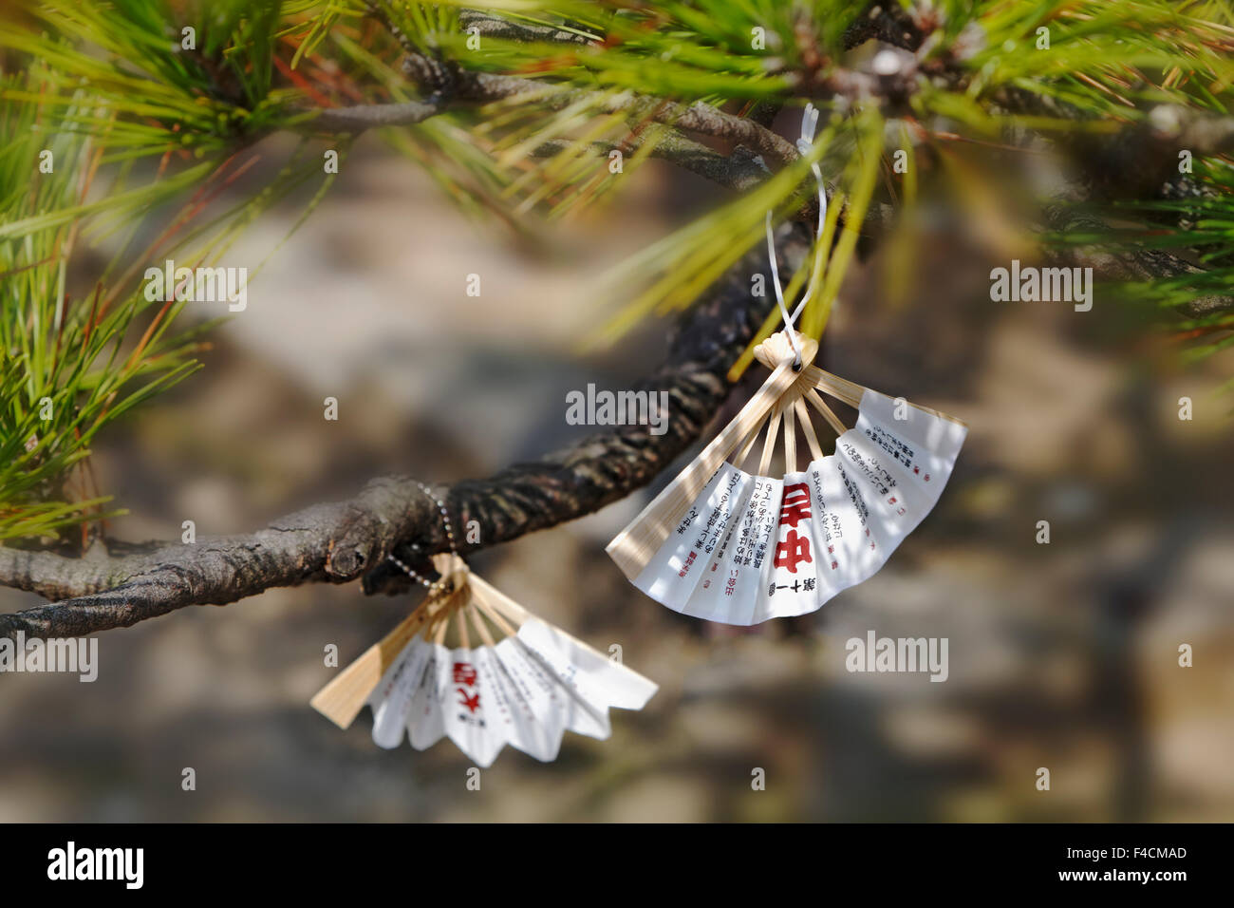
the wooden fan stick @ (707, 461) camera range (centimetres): 29
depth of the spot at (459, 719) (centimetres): 35
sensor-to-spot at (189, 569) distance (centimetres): 27
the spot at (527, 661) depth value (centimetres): 33
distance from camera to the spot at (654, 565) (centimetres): 30
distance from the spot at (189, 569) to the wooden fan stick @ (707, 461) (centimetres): 13
